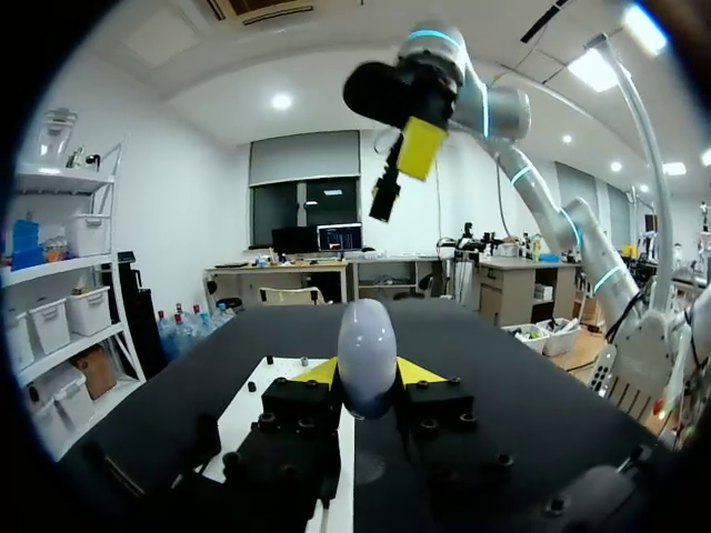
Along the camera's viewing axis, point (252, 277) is 2.625 metres out.
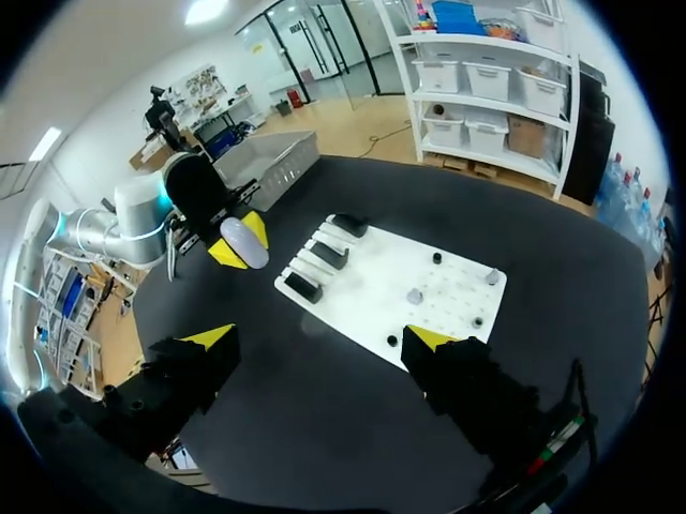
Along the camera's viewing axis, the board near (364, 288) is 0.288 metres out.
